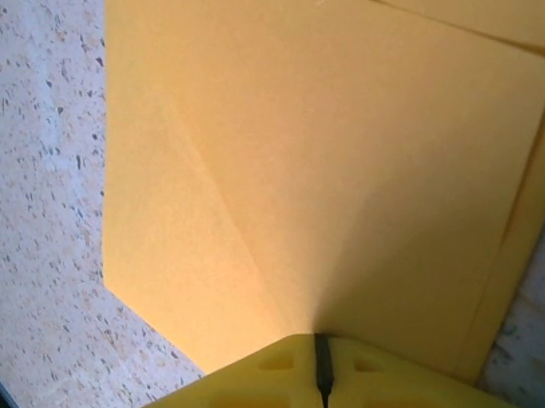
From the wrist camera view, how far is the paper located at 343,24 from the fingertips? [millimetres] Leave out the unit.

59

